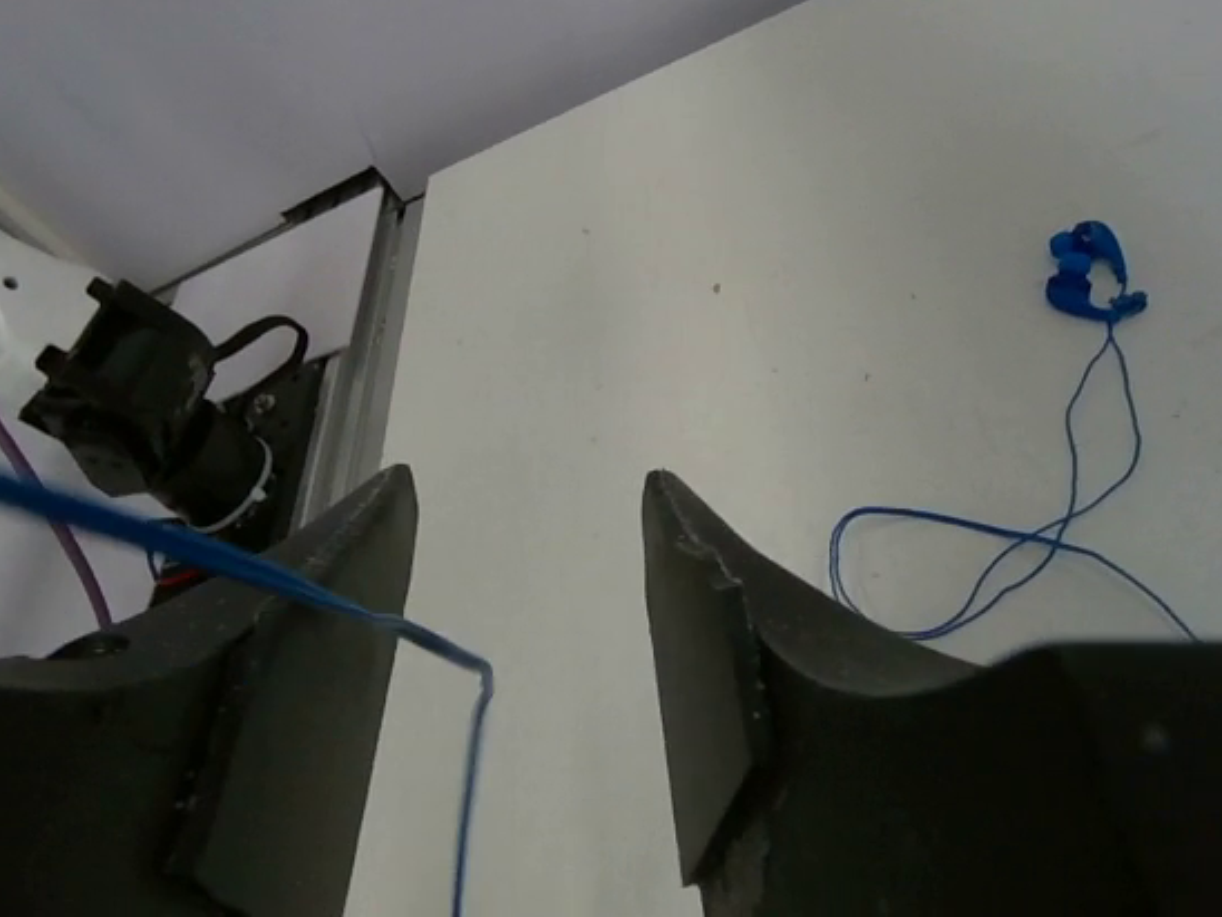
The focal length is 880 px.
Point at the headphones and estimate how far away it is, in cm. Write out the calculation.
Pixel: (1091, 242)
Edges: (1049, 298), (1122, 260)
Size in the image = sqrt((1122 - 1049)^2 + (298 - 260)^2) = 82 px
Real size ≈ 3.2 cm
Distance = focal length * real size / size in the image = 880 * 3.2 / 82 = 34.3 cm
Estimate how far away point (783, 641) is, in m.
0.079
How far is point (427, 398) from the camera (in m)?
0.518
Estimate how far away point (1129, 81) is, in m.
0.413
